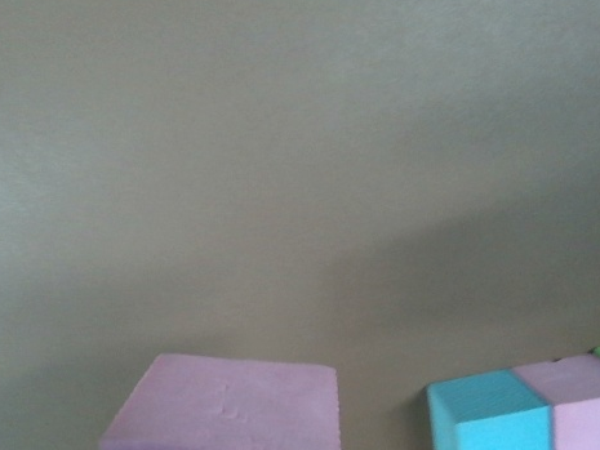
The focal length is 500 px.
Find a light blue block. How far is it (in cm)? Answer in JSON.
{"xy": [490, 420], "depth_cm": 31.1}
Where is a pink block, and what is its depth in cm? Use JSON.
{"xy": [221, 449], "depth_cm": 12.2}
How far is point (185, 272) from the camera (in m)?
0.345
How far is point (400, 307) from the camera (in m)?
0.351
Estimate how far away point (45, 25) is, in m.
0.302
